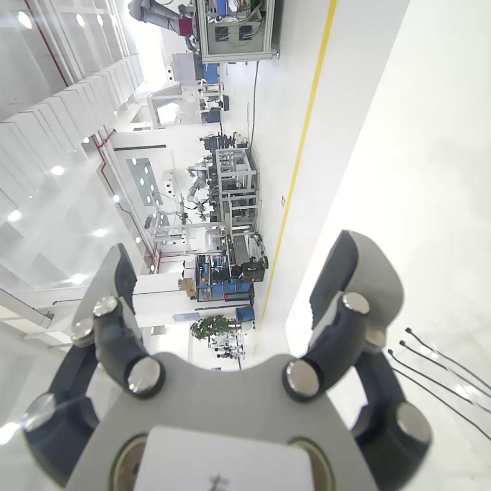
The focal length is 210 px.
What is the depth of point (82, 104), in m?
4.45
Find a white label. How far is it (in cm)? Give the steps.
Pixel: (230, 458)
Opposite edges: (142, 458), (309, 458)
Size in pixels = 309 - 142 = 167 px
Real size: about 3.5 cm
Distance = focal length * real size / size in pixels = 210 * 3.5 / 167 = 4.4 cm
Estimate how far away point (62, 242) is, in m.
4.75
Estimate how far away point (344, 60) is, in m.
1.38
